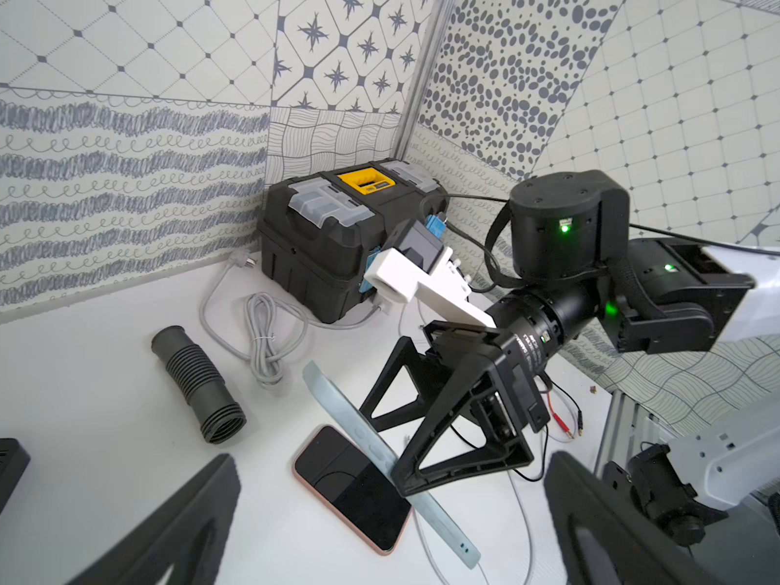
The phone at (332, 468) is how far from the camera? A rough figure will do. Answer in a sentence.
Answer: From where the picture was taken, the phone at (332, 468) is about 41cm away.
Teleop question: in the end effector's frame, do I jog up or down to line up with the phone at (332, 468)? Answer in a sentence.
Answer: For pointing at the phone at (332, 468), the required vertical shift in the gripper's own frame is down.
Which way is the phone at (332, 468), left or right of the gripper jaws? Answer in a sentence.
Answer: In the photo, the phone at (332, 468) is found to the left of the gripper.
